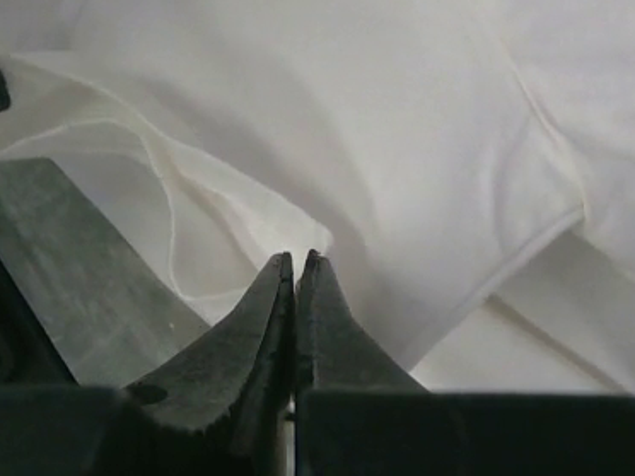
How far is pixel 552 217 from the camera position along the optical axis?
0.596ft

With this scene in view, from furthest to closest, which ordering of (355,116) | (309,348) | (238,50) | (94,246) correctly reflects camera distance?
(94,246), (238,50), (355,116), (309,348)

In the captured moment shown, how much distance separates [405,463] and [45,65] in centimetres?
20.9

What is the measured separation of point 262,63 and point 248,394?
17.2 cm

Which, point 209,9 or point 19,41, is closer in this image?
point 209,9

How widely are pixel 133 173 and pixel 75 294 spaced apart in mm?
79

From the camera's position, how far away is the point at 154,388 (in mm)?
79

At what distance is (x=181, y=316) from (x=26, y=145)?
100mm

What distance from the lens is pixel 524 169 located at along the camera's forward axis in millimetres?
184

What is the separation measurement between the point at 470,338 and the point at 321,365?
0.468 ft

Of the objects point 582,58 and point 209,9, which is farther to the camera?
point 209,9

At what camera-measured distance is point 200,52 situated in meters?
0.236

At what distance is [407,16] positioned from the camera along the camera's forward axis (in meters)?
0.203

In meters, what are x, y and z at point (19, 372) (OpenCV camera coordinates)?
(-0.156, 0.070, 0.358)

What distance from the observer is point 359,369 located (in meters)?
0.086

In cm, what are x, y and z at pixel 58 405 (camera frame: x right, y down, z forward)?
(-1.3, 0.8, 3.4)

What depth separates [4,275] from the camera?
35.6cm

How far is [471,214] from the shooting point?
18.4cm

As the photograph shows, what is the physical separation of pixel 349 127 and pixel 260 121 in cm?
3.3

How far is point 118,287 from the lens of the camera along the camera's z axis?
30.9cm

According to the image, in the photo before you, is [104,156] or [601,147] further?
[104,156]

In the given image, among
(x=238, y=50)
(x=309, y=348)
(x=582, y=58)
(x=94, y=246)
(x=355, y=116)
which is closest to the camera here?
(x=309, y=348)

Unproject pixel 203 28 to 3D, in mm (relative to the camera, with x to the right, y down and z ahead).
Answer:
(-41, -76, 238)
